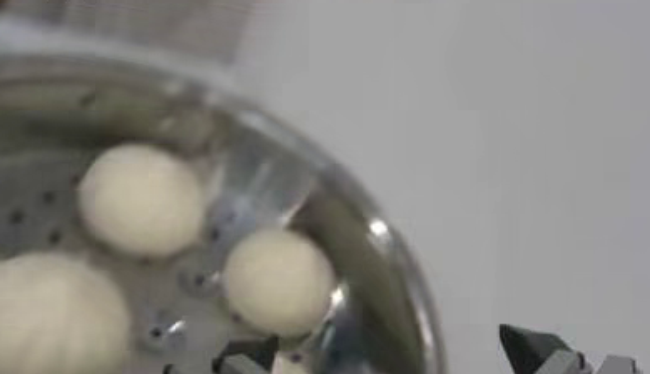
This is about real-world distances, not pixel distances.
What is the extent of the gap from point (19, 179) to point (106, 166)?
0.058m

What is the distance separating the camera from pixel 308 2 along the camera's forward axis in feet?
2.529

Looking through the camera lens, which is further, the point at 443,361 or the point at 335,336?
the point at 335,336

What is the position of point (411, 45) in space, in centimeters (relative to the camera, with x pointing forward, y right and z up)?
(63.3, 10.1, 16.1)

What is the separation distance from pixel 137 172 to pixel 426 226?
1.156 ft

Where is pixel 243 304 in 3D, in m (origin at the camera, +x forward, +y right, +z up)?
(0.336, -0.049, -0.072)

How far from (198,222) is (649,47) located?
39.2cm

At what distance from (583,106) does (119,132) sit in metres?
0.388

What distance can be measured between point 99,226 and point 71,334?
9.7 cm

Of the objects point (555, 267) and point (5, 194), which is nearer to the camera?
point (5, 194)

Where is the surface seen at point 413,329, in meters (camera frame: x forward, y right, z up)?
(0.329, 0.054, -0.087)

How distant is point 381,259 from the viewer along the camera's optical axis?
1.190 ft

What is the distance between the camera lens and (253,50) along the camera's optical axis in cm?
85.4

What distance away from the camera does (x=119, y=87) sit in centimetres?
36.0

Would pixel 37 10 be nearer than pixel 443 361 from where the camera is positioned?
No

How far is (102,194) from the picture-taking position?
32.9cm

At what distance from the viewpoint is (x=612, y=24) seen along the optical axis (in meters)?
0.472

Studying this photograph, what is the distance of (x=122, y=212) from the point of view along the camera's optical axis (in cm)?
32.6

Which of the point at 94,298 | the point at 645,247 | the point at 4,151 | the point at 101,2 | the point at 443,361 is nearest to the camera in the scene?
the point at 94,298

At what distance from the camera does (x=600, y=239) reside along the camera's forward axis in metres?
0.465

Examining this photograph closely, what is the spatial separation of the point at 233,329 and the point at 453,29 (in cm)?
41.4

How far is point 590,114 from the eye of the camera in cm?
48.1

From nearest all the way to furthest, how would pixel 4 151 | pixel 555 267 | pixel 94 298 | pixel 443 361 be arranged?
pixel 94 298 < pixel 443 361 < pixel 4 151 < pixel 555 267
